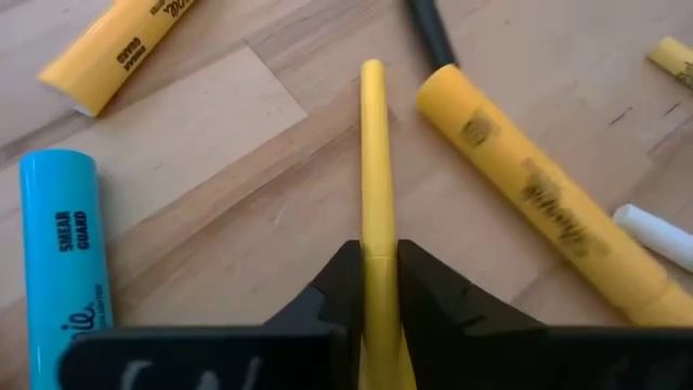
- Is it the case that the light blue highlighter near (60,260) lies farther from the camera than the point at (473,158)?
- nope
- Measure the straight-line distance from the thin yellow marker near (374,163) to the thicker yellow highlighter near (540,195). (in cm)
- roughly 5.3 cm
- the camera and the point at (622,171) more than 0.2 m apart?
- nope
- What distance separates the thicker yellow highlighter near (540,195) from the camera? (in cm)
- roughly 10.9 cm
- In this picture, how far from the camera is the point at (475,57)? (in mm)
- roughly 142 mm
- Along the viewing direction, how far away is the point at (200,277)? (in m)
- roughly 0.108 m
